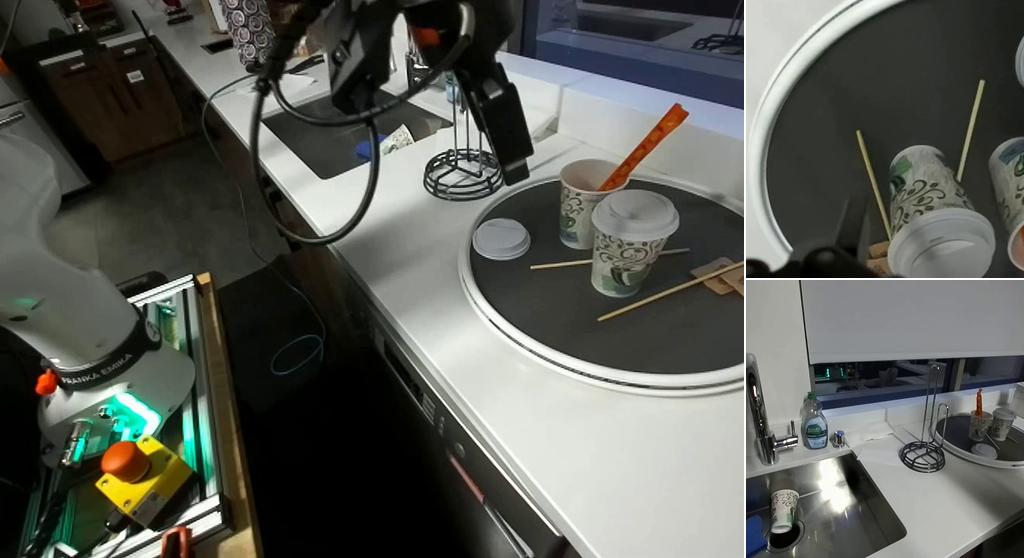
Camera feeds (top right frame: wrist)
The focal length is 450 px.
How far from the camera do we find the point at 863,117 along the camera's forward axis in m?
0.42

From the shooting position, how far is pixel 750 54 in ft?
1.30

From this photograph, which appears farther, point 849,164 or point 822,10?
point 849,164

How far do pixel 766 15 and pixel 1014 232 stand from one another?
271mm

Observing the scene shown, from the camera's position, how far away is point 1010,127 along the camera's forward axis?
17.29 inches

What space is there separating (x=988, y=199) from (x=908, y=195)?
136 mm

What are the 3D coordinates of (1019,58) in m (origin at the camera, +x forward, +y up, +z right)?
(0.396, 0.070, 0.118)

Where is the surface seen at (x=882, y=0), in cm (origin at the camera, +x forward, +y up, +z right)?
(35.6, 10.6, -0.2)

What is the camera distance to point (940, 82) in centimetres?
40.6

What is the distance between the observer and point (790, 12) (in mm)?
379

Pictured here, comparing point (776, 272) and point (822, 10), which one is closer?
point (776, 272)

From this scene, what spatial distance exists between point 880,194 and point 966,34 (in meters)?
0.18

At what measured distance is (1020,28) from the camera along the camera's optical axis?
387 millimetres

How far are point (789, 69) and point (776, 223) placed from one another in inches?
6.95

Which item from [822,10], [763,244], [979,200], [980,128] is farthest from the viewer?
[763,244]

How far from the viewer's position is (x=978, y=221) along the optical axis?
35.3cm

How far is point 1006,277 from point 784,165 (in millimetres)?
331

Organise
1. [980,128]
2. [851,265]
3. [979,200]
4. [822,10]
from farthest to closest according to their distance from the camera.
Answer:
[979,200] → [980,128] → [822,10] → [851,265]

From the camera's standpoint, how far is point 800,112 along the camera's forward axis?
0.41 metres

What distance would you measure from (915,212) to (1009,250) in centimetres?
8.9

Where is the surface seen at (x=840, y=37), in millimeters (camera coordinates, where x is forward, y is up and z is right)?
(374, 82, -36)

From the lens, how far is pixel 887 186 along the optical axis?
0.46 metres
